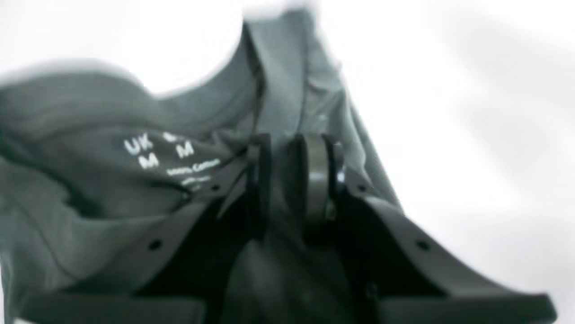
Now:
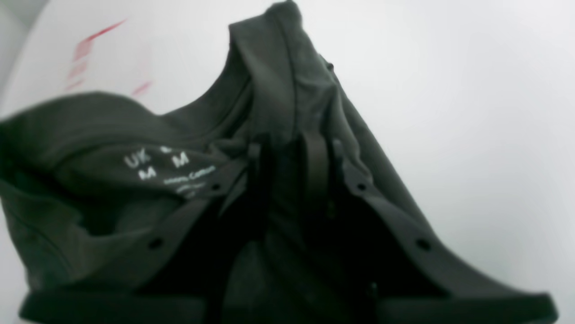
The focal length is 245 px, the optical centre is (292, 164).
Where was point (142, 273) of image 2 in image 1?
on the gripper
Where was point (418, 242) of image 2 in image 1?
on the gripper
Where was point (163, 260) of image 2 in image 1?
on the gripper
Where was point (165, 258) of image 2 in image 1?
on the gripper
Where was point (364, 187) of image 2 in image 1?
on the gripper
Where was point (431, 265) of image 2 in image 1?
on the gripper
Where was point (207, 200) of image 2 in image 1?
on the gripper
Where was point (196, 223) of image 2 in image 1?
on the gripper
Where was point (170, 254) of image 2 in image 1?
on the gripper
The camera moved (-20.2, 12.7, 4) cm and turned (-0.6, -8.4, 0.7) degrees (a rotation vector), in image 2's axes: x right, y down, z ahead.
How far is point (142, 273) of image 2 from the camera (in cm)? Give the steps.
Same point in image 1: it moves with the camera, so can't triangulate
Depth ~ 5.2 cm
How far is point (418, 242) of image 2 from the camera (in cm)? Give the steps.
Same point in image 1: it moves with the camera, so can't triangulate
Depth ~ 6.3 cm
